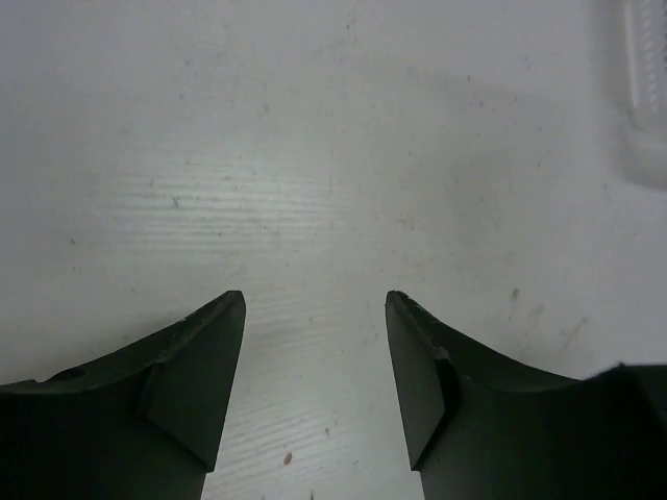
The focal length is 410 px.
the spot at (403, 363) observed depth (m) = 0.119
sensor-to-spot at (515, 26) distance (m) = 0.359
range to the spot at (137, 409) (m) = 0.070
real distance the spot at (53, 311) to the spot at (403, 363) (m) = 0.141
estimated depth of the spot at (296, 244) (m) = 0.225
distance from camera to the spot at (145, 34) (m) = 0.192
